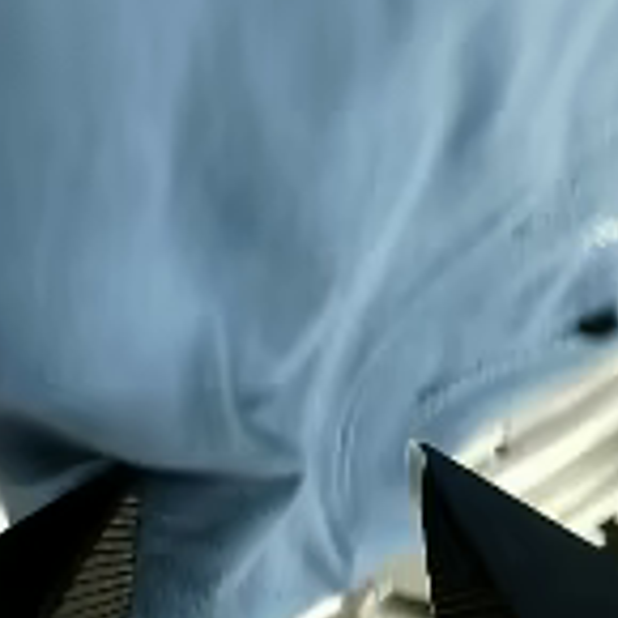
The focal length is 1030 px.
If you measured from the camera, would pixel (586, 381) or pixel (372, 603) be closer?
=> Pixel (372, 603).
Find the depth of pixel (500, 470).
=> ~13.2 inches.
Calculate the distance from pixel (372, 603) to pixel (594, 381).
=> ~4.9 inches.
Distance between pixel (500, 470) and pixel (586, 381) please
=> ~1.9 inches.
